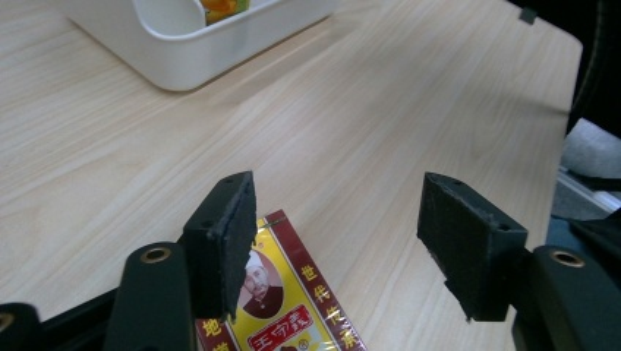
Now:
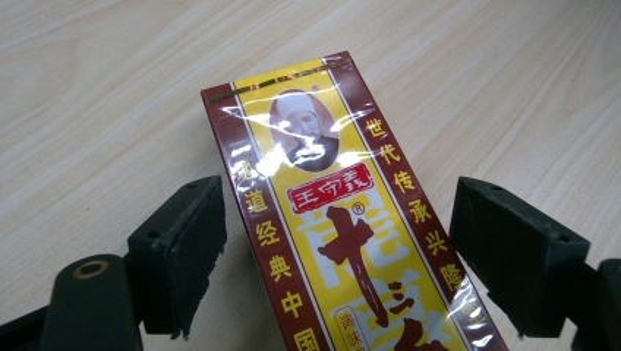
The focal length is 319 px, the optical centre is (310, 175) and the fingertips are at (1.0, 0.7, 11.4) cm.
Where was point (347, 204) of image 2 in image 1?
[294, 342]
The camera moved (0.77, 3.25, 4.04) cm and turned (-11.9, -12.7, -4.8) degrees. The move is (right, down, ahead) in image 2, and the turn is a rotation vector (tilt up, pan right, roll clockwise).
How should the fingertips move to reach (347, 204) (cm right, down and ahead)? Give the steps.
Match in image 1: (294, 342)
Lens distortion: small
With the camera's turn undone = (294, 342) rotated by (11.9, 12.7, 4.8) degrees = (353, 267)
Shift in y = 267 - 204 = 63 px
Pixels from centre = 267 - 175 = 92 px
Depth = (focal length · move down - pixels from centre · move ahead) / shift = (319 · 3.25 - 92 · 4.04) / 63 = (1036.75 - 371.68) / 63 = 665.07 / 63 = 10.6 cm
Right of the camera = (x - centre x) · depth / focal length = (347 - 310) · 10.6 / 319 = 1.2 cm
Down from the camera = (y - centre y) · depth / focal length = (204 - 175) · 10.6 / 319 = 1.0 cm
Offset = (right, down, depth) - fingertips = (1.2, 1.0, 10.6) - (1.0, 0.7, 11.4) = (0.2, 0.3, -0.8) cm
Would closing now pinch that exact spot? yes
